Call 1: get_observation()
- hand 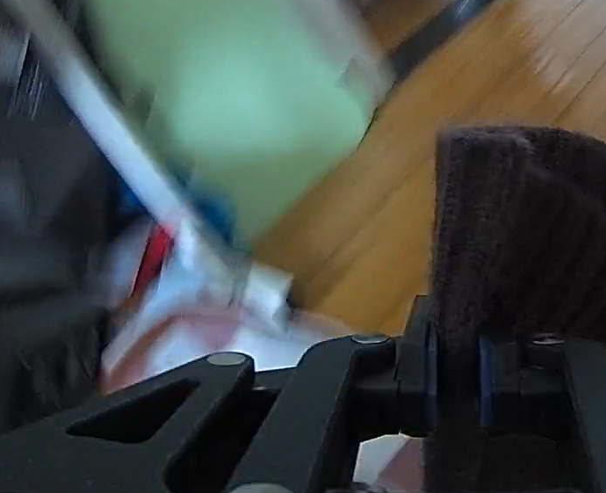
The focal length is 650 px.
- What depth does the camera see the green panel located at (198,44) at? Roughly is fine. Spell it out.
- one hundred three centimetres
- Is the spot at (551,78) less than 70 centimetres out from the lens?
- nope
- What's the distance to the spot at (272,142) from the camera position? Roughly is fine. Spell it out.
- one hundred nine centimetres
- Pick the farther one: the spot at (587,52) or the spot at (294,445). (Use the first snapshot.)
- the spot at (587,52)
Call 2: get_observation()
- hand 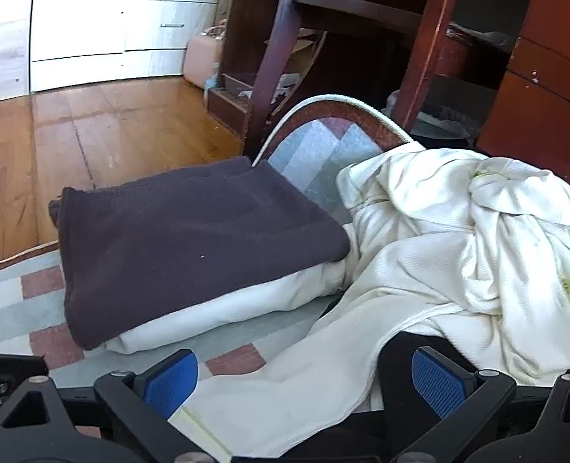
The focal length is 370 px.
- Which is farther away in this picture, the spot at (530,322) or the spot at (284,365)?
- the spot at (284,365)
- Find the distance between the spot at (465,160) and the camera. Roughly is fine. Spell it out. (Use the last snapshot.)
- forty-four centimetres
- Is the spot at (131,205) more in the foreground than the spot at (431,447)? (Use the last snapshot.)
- nope
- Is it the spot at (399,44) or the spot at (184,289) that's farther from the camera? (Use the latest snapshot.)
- the spot at (399,44)
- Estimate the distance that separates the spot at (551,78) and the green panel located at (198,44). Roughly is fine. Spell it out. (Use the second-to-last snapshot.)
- fifty-seven centimetres
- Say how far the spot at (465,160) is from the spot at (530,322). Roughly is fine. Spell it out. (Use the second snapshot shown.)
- twenty-four centimetres
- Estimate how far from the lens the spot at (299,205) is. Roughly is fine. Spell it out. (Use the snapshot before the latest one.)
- one hundred eight centimetres
